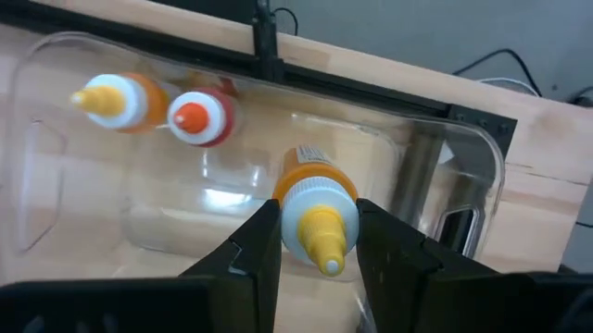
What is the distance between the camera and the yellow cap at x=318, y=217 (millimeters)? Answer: Around 92 millimeters.
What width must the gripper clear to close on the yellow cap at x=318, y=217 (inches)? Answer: Around 0.6 inches.
